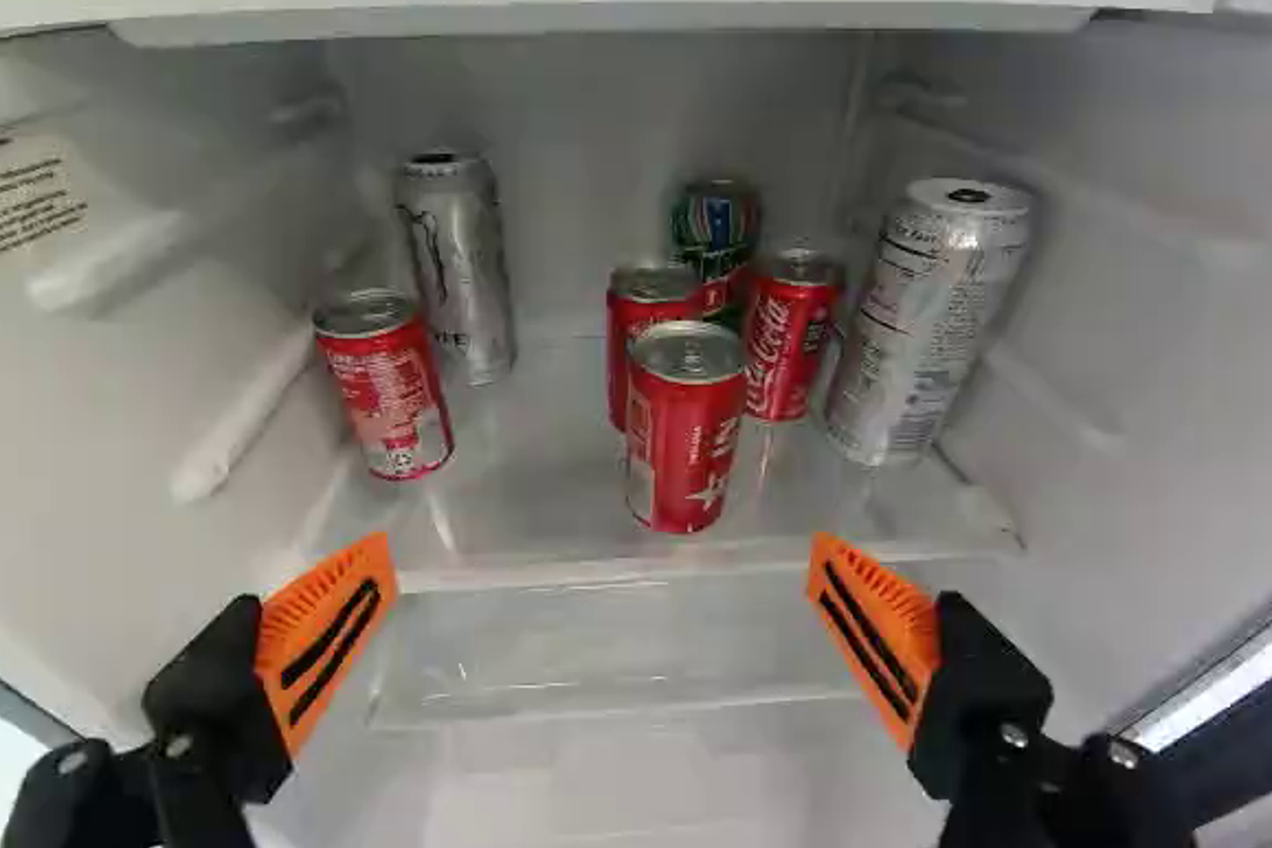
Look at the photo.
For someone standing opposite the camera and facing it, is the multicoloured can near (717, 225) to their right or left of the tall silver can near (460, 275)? Left.
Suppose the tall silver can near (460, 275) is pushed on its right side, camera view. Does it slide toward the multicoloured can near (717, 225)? No.
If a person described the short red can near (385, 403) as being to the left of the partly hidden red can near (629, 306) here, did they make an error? No.
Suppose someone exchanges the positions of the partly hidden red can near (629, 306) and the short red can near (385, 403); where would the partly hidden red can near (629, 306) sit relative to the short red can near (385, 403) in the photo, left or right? Left.
